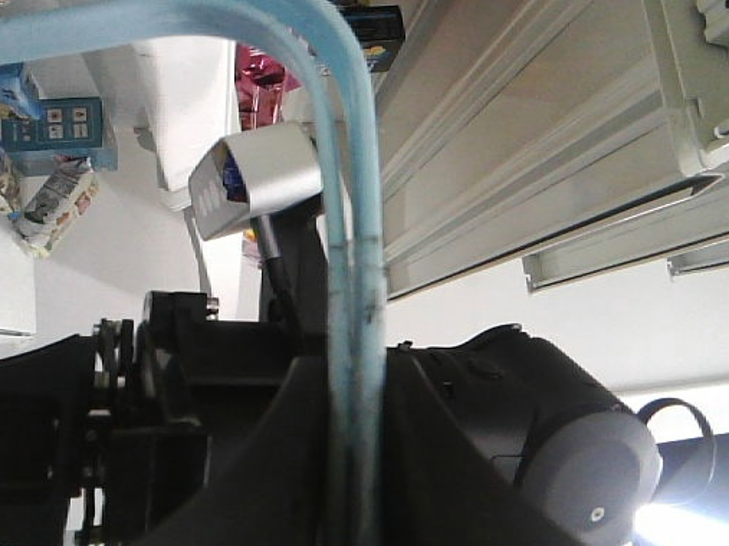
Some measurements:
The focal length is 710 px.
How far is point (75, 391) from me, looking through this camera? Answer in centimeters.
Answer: 20.5 cm
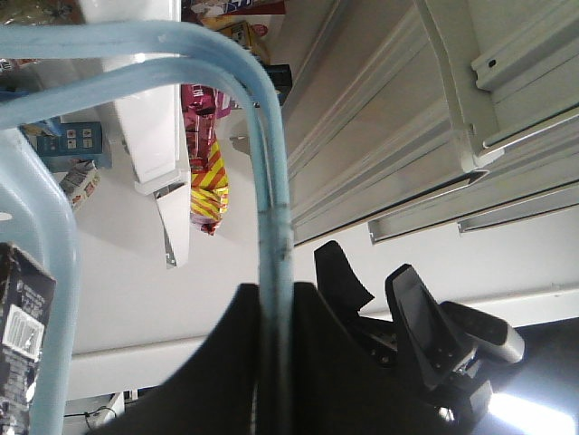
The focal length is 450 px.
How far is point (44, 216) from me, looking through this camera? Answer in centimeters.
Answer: 23.8 cm
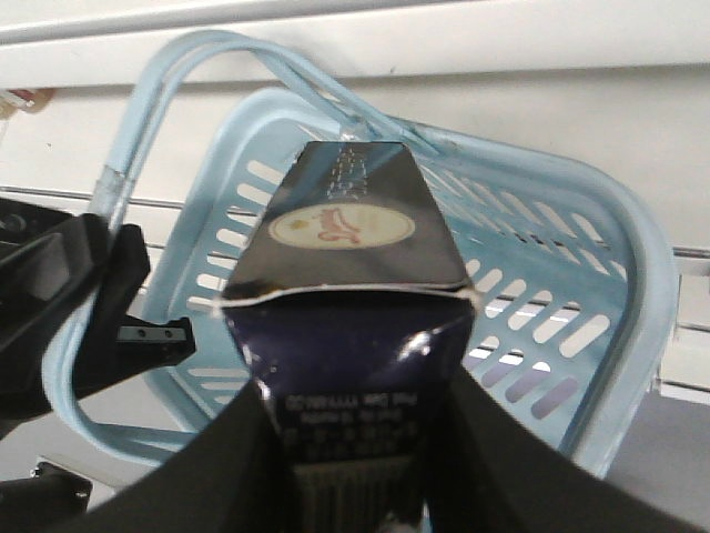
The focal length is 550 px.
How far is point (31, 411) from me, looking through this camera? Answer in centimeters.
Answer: 22.3 cm
